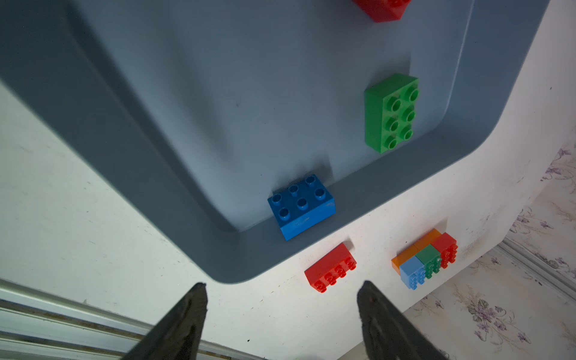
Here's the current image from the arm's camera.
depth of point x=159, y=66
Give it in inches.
about 4.1 inches
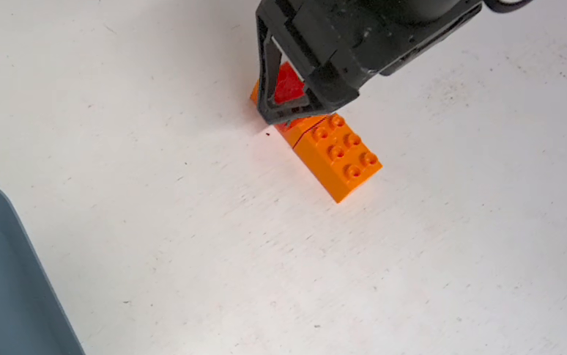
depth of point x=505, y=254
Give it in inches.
about 15.6 inches
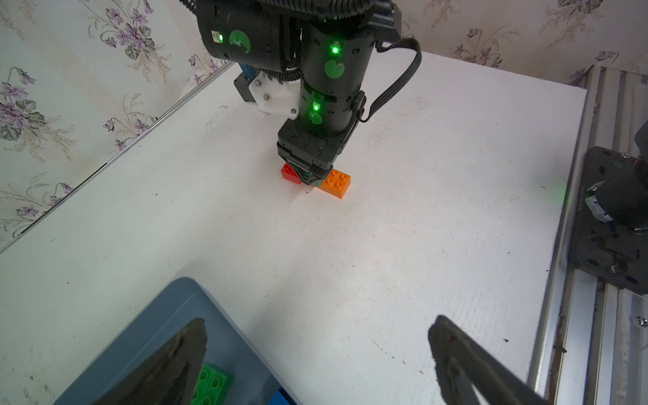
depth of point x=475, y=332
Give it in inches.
about 10.1 inches
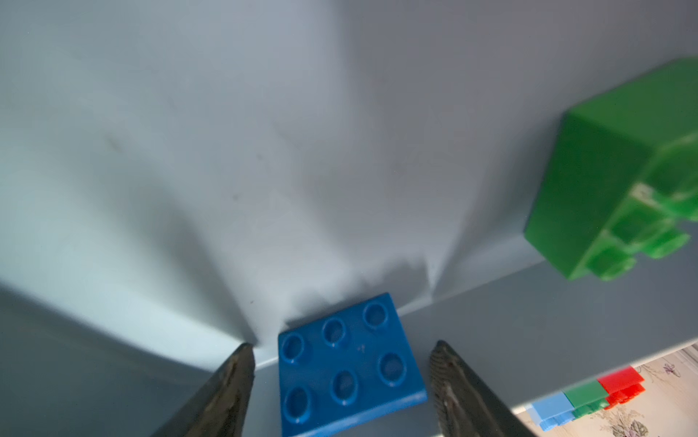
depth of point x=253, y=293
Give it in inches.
about 3.2 inches
